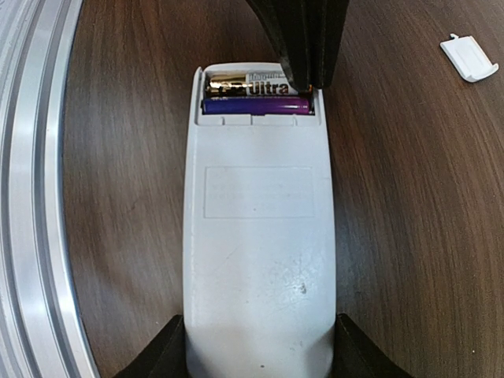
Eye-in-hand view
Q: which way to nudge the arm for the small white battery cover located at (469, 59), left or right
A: Right, as far as I can tell.
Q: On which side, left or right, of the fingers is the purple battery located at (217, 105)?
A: Left.
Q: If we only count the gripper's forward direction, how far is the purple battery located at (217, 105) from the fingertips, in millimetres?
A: Close to 41 millimetres.
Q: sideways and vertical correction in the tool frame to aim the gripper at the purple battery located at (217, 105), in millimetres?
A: It's 17 millimetres left and 76 millimetres up.
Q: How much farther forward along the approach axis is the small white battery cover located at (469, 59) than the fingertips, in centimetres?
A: Around 9.5 centimetres forward.
